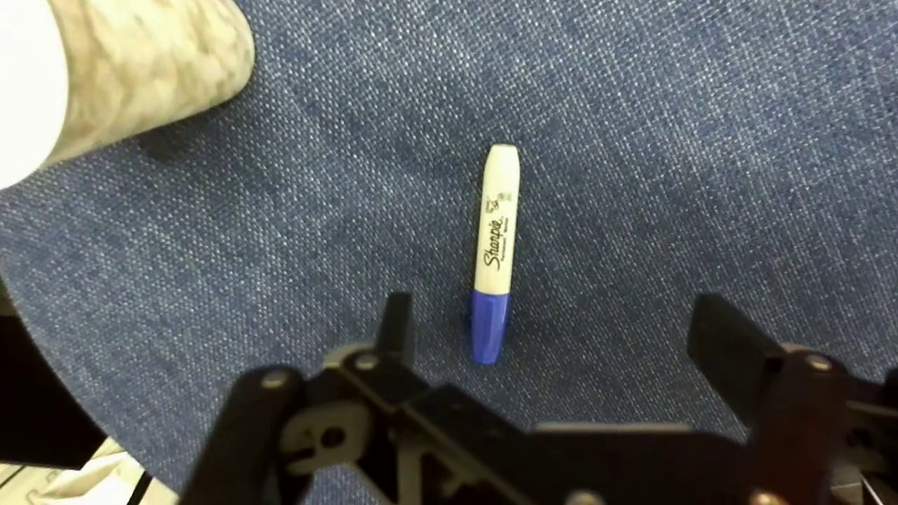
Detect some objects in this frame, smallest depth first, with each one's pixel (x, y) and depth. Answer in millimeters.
1. beige marbled cup: [79, 77]; 154 mm
2. blue sharpie marker: [495, 248]; 294 mm

